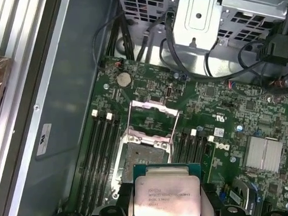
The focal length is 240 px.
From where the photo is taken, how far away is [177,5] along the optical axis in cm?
27.1

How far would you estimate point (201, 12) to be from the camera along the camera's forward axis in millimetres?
250

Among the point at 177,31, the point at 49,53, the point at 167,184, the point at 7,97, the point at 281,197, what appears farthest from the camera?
the point at 7,97

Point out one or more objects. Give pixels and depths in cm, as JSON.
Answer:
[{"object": "cpu cover", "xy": [153, 139], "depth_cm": 32.1}]

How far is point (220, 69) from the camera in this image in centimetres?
34.0

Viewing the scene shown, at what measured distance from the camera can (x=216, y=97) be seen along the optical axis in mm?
326

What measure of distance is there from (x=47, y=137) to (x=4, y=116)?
18.2cm

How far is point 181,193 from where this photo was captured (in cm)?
15.3

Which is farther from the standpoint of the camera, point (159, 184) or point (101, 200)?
point (101, 200)

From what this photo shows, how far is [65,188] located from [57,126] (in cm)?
11.8

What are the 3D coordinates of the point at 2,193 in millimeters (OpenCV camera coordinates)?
(-108, 65, 184)

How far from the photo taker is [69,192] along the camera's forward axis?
33.1 cm

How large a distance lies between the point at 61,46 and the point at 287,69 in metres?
0.28

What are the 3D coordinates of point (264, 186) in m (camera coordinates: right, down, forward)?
(0.165, 0.108, 0.316)

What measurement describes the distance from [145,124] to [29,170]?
17.1 cm

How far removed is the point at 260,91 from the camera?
0.32 metres

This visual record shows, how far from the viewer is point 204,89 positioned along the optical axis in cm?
32.7

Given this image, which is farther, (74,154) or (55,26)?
(74,154)
